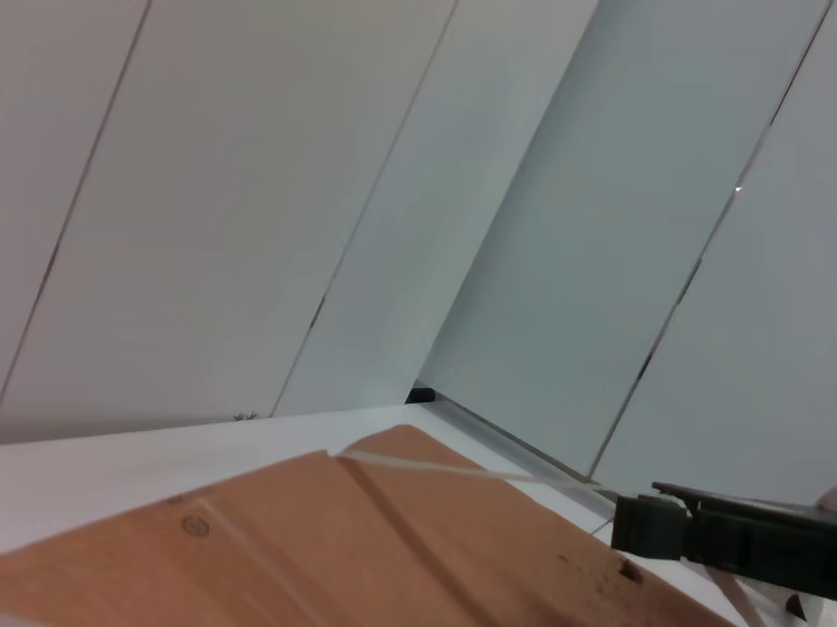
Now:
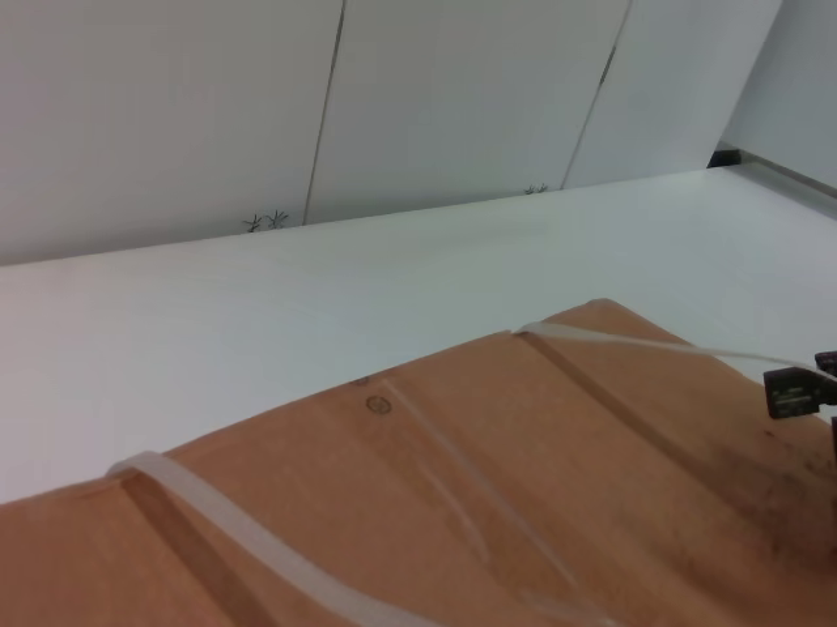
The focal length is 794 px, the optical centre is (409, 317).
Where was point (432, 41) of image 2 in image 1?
[150, 277]
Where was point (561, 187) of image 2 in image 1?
[271, 415]
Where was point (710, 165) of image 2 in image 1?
[408, 401]
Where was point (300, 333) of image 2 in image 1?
out of view
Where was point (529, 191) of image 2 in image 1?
[238, 417]
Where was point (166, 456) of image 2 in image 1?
out of view
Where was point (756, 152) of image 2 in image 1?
[444, 392]
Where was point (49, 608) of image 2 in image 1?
out of view
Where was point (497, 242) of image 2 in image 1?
[199, 471]
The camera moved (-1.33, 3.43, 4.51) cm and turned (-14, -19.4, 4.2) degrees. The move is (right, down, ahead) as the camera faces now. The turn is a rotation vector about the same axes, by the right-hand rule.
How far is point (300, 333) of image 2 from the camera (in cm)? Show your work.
In image 1: out of view, so can't triangulate
Depth ≈ 62.3 cm
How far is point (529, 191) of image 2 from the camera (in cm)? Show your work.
In image 1: (238, 417)
Lens distortion: small
Without the rotation = (238, 417) rotated by (14, 19.4, -4.2) degrees = (512, 222)
Disparity in y = 222 - 191 = 31 px
Pixels from centre = 222 - 317 = -95 px
Depth = (focal length * move down - pixels from centre * move ahead) / disparity = (794 * 3.43 - (-95) * 4.51) / 31 = (2723.42 - (-428.45)) / 31 = 3151.87 / 31 = 101.7 cm
